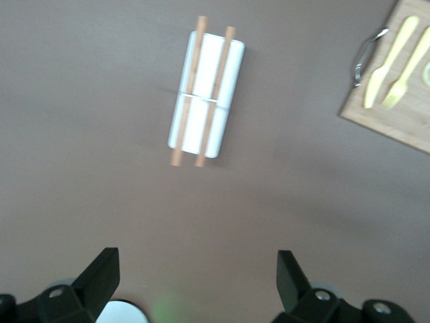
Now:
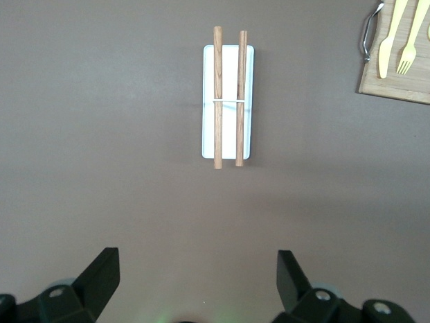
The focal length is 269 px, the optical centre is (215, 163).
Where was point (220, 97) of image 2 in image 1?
[190, 92]
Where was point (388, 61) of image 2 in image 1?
[376, 91]
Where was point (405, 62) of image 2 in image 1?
[393, 96]
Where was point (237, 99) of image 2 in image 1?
[210, 98]
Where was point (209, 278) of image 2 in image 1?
[153, 265]
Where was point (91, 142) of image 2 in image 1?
[57, 105]
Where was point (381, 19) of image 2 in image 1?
[380, 46]
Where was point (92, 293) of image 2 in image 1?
on the gripper
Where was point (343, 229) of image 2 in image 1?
[293, 246]
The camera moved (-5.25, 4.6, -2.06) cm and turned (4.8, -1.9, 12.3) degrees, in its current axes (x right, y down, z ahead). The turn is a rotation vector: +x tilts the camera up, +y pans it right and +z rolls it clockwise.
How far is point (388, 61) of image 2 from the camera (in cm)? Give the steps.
Same point in image 1: (376, 91)
Lens distortion: small
Corrected for the turn = (376, 91) rotated by (-4.8, 1.9, -12.3) degrees = (368, 80)
Disparity in x = 368 − 388 = -20 px
Pixels from centre = 368 − 215 = 153 px
Depth = (focal length × move right − pixels from centre × move ahead) / disparity = (269 × (-5.25) − 153 × (-2.06)) / (-20) = (-1412.25 − (-315.18)) / (-20) = -1097.07 / (-20) = 54.9 cm
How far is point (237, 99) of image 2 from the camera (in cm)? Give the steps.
Same point in image 1: (210, 98)
Lens distortion: small
Corrected for the turn = (210, 98) rotated by (-4.8, 1.9, -12.3) degrees = (208, 123)
Disparity in x = 208 − 237 = -29 px
Pixels from centre = 208 − 215 = -7 px
Depth = (focal length × move right − pixels from centre × move ahead) / disparity = (269 × (-5.25) − (-7) × (-2.06)) / (-29) = (-1412.25 − 14.42) / (-29) = -1426.67 / (-29) = 49.2 cm
